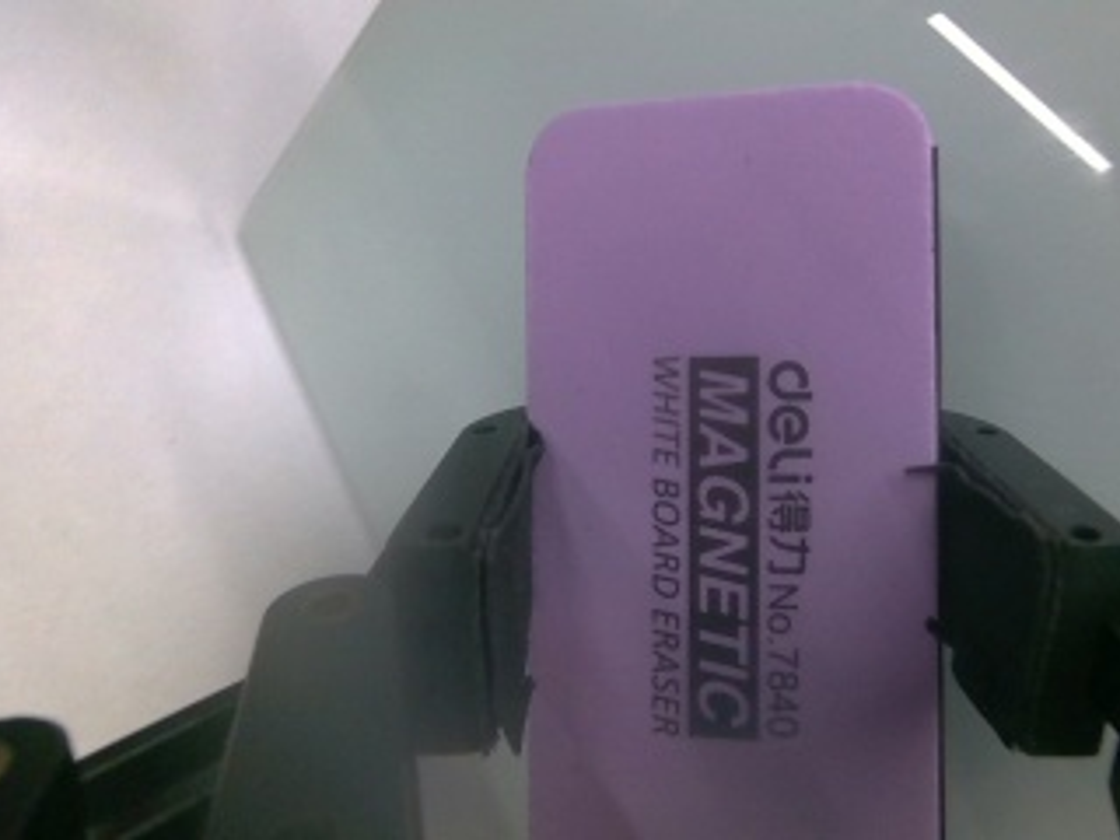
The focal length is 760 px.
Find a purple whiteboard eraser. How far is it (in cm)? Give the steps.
Position in the image: (736, 719)
Endpoints: (544, 462), (929, 462)
Span in pixels = 929 − 544 = 385 px
Real span ≈ 4.1 cm
Distance from the camera = focal length × real span ÷ span in pixels = 760 × 4.1 ÷ 385 = 8.1 cm
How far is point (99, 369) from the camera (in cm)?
17.1
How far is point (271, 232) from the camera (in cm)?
19.9
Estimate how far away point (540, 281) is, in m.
0.086
